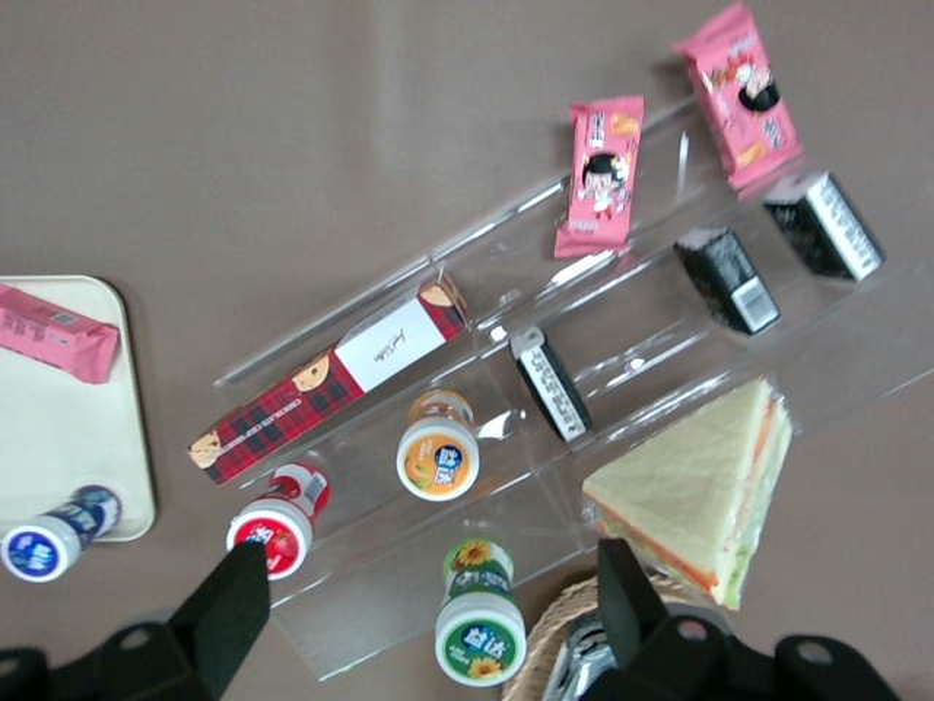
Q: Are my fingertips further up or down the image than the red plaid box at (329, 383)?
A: The fingertips are further down in the image.
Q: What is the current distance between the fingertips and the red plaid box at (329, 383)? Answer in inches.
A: The gap is 11.3 in.
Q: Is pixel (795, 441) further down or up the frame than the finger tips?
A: In the frame, pixel (795, 441) appears further up.
